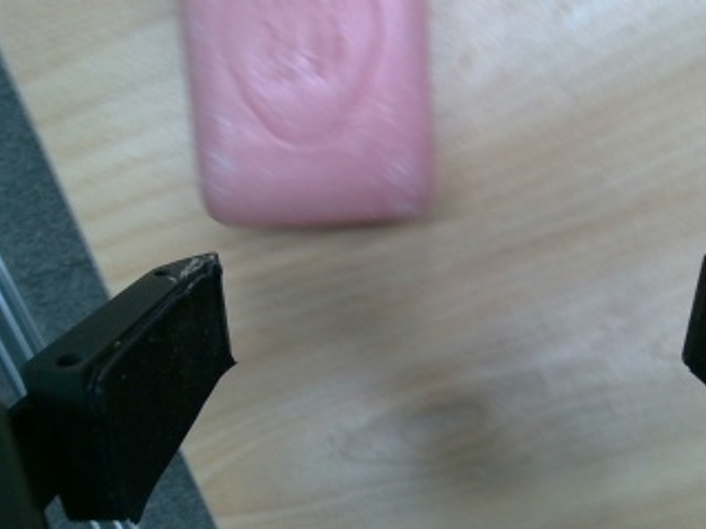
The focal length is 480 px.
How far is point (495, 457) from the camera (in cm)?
14.9
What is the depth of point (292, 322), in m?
0.14
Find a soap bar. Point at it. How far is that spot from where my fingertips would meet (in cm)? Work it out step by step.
Where the fingertips would meet: at (447, 296), depth: about 11.4 cm
Soap bar: at (314, 104), depth: about 10.1 cm
Ahead = object depth - fingertip depth = 10.1 - 11.4 = -1.3 cm
Right of the fingertips: about -2.9 cm
Down from the fingertips: about -4.1 cm
Total distance = sqrt(ahead^2 + right^2 + down^2) = sqrt((-1.3)^2 + (-2.9)^2 + (-4.1)^2) = 5.2 cm
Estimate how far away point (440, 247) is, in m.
0.14
